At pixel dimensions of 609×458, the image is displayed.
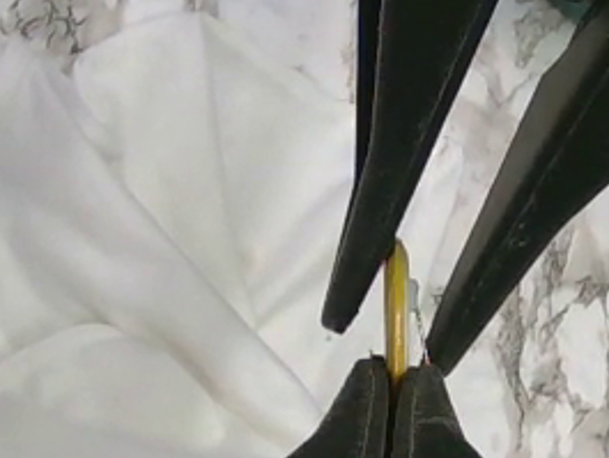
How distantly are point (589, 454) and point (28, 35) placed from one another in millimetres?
314

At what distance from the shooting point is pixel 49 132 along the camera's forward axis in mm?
313

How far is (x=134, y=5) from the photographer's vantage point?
0.375 metres

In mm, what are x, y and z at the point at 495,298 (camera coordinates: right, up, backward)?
(32, -12, -148)

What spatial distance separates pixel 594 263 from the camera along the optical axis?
18.55 inches

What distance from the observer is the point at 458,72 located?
0.426 feet

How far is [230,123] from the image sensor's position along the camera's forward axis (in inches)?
14.93

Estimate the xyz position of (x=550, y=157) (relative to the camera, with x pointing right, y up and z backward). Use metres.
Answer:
(0.037, 0.011, -0.131)

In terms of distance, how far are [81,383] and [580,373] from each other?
0.844 ft

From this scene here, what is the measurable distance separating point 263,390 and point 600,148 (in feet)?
0.675

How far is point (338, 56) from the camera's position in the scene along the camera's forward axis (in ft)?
1.382

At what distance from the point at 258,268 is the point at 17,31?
0.406 ft

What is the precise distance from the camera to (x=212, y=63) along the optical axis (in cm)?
38.2

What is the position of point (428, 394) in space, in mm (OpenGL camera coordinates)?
(18, -23, -125)

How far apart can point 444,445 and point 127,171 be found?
261 mm

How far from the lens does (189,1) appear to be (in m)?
0.389

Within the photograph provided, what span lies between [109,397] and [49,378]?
0.063 feet

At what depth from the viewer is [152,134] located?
356 mm
